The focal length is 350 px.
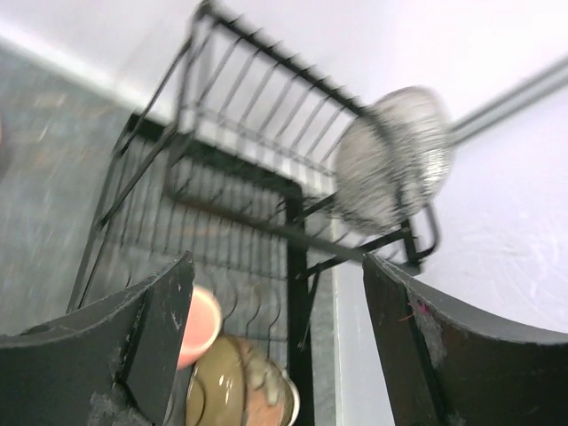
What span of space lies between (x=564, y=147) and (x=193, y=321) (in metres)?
0.49

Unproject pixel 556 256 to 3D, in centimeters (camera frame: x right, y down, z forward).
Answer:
(32.7, 5.0, 40.9)

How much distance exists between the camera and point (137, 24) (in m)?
0.44

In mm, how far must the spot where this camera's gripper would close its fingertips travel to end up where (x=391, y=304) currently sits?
54

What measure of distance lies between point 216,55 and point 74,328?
470 millimetres

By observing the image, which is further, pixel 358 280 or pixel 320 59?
pixel 358 280

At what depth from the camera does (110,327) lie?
0.08m

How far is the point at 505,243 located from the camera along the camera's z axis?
0.46 m

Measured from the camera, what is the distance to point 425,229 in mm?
568

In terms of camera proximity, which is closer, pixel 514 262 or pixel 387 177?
pixel 387 177

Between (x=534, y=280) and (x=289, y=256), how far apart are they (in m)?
0.32

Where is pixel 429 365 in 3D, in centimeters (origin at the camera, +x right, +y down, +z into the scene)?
(3.6, 3.7, 8.4)

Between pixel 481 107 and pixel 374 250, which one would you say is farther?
pixel 481 107

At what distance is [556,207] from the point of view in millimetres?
426

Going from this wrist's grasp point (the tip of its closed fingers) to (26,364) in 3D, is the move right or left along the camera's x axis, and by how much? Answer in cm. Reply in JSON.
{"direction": "left", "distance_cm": 3.6}

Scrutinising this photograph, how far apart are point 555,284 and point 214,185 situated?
1.525 feet

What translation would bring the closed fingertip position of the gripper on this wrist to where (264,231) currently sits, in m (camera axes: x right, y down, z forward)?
(-0.010, -0.008, 0.099)

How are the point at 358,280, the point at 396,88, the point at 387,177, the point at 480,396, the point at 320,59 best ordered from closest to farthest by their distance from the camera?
the point at 480,396 → the point at 387,177 → the point at 320,59 → the point at 396,88 → the point at 358,280

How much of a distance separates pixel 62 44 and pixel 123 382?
0.53 m

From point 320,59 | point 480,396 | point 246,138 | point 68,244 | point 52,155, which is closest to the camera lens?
point 480,396

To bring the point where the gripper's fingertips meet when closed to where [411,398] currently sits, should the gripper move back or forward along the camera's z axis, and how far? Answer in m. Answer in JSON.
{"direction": "back", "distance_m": 0.053}

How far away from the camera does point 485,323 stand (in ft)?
0.25

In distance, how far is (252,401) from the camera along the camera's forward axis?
0.976 feet

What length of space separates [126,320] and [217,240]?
16.74 inches

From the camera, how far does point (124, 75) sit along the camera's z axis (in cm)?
50.3

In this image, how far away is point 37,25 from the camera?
0.44m

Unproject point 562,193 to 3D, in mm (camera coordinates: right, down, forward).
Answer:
(347, -26, 426)
